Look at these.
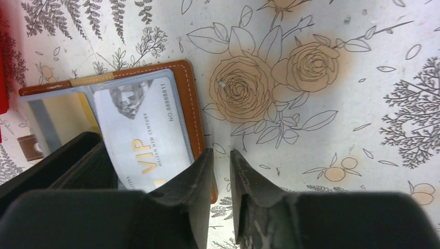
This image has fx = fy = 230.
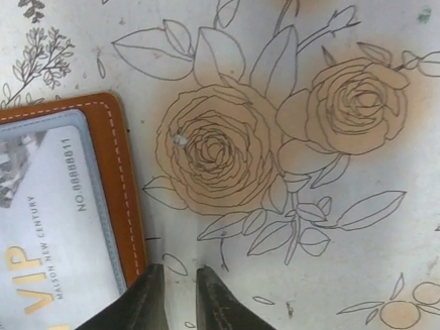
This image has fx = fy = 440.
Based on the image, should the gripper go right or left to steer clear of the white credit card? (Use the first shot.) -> right
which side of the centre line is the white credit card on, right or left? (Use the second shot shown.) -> left
